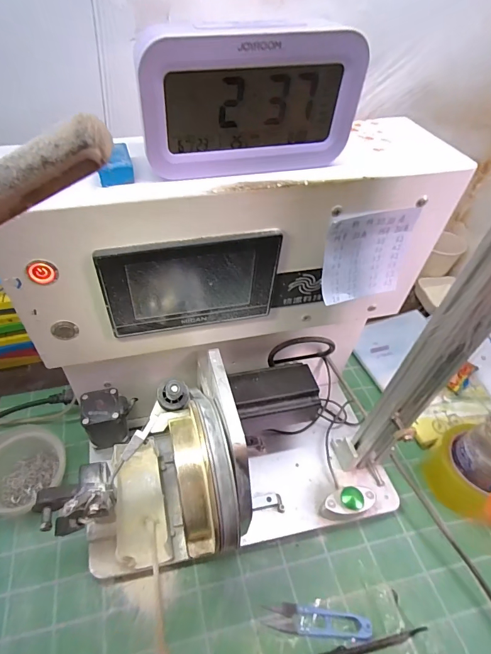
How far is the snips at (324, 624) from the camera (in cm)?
36.4
